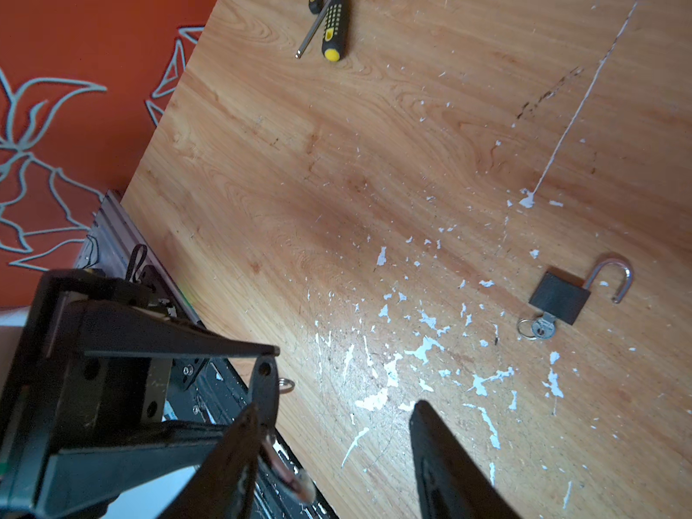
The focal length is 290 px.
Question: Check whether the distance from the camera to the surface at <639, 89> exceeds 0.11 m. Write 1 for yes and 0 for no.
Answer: 1

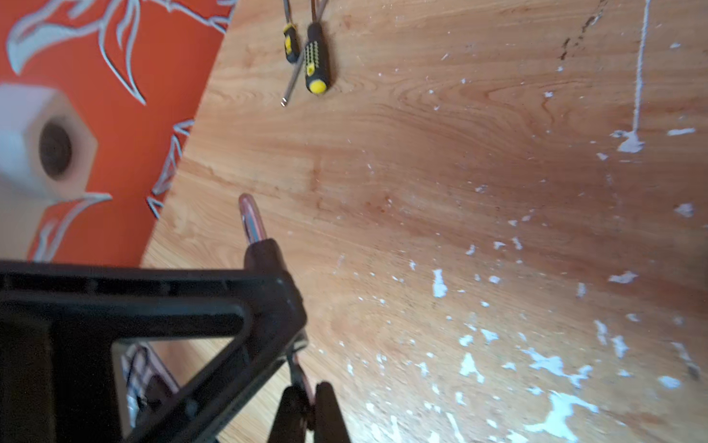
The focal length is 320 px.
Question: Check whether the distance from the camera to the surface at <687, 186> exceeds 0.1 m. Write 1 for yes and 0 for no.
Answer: 1

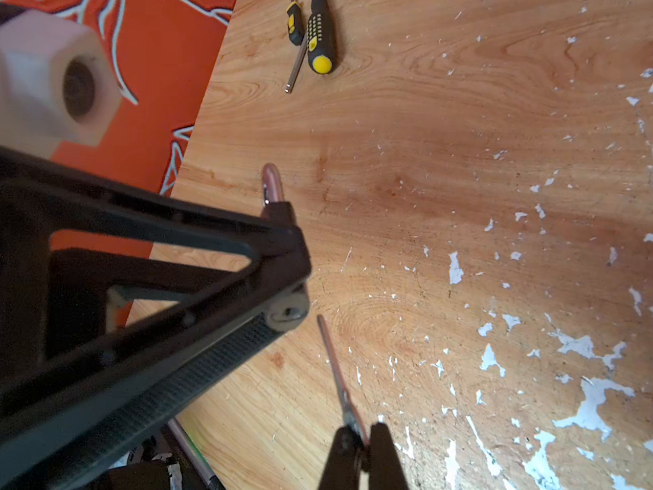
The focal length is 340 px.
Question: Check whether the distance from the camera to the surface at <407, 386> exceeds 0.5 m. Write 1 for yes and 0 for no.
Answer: 0

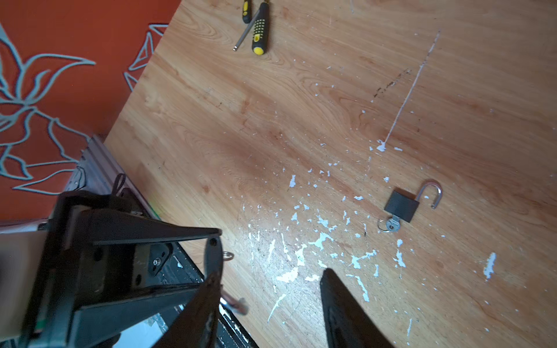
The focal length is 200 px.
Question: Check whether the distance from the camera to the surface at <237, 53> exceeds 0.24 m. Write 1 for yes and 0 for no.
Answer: 1

